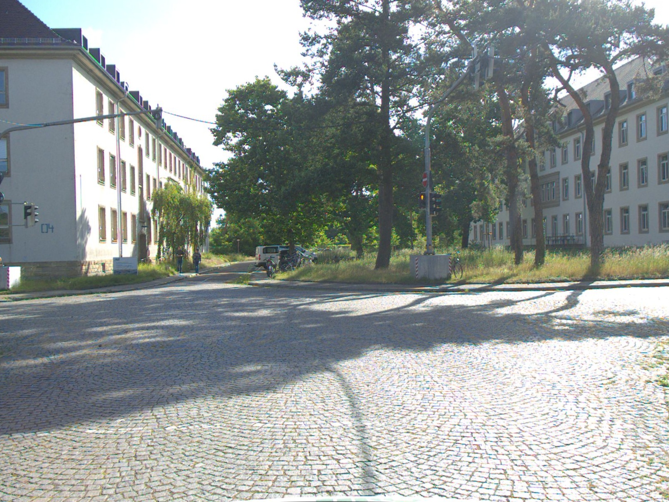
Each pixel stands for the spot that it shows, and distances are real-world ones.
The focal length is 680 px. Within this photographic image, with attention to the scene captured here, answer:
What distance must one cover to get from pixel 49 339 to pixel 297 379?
21.5ft

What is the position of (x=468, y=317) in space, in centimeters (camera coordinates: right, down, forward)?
(287, 135, 1444)

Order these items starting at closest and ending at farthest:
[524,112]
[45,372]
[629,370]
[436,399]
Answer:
[436,399], [629,370], [45,372], [524,112]

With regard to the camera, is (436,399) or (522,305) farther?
(522,305)

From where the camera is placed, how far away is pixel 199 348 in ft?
34.4

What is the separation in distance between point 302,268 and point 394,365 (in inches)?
1015

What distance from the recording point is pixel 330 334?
39.2ft

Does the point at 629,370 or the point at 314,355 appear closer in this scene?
the point at 629,370

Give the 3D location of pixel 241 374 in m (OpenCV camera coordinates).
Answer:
(-1.14, 1.42, 8.19)

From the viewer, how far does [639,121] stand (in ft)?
179

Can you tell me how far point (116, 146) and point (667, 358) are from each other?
139 ft

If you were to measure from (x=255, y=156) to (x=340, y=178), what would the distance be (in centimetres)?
1260

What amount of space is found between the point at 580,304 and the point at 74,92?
30.2m

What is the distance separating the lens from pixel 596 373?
803 centimetres

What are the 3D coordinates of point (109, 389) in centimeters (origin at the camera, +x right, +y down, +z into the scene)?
(-246, 144, 739)

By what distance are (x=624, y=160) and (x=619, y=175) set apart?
144 centimetres

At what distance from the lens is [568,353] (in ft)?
31.4

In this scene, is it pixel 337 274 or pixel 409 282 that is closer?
pixel 409 282

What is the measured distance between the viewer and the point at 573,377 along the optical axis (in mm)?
7819

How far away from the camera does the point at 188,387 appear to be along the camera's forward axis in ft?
24.5

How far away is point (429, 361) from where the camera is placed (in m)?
9.03

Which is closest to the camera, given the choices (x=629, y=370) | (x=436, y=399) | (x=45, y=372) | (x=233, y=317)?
(x=436, y=399)

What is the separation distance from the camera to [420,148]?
106ft
